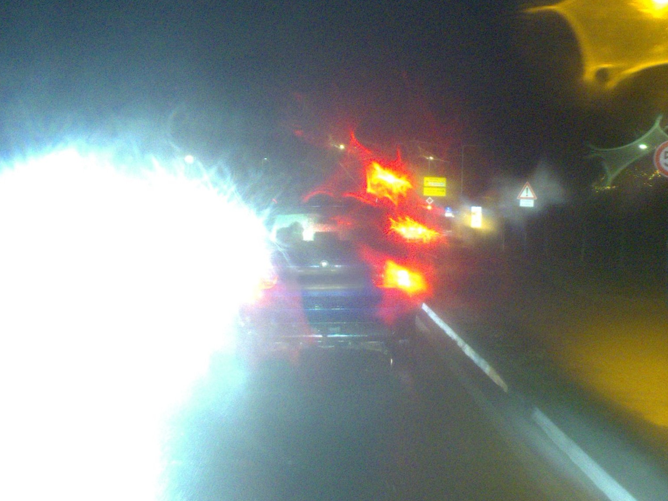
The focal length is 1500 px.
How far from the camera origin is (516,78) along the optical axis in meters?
63.6

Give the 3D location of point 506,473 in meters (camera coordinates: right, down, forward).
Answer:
(1.06, 1.36, 9.16)

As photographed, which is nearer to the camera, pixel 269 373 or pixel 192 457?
pixel 192 457

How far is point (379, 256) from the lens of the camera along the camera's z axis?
1376cm

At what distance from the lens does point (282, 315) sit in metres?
13.7

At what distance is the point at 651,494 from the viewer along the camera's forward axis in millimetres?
7723

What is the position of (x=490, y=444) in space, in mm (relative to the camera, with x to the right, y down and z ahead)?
(1069, 1316, 10199)

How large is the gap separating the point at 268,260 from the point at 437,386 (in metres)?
1.93

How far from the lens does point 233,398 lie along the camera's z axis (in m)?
13.3

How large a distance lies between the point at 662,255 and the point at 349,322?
11160 millimetres

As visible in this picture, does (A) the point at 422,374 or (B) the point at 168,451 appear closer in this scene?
(B) the point at 168,451

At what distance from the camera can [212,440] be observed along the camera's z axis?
33.4 ft

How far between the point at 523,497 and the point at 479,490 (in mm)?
268

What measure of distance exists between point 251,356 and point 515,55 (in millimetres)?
51474

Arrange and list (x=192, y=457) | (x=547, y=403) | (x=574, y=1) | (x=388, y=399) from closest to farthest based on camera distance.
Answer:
(x=192, y=457) → (x=547, y=403) → (x=388, y=399) → (x=574, y=1)

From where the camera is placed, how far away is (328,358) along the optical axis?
13799 millimetres

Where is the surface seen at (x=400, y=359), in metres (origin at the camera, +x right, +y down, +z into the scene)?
(0.61, 1.00, 13.82)

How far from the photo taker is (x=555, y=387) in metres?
12.4

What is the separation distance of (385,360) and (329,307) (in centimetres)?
71

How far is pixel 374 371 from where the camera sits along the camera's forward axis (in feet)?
45.0

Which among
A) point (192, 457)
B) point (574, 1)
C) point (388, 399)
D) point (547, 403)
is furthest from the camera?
point (574, 1)

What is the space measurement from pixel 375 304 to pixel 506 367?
1823 millimetres

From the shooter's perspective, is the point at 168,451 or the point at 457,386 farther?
the point at 457,386
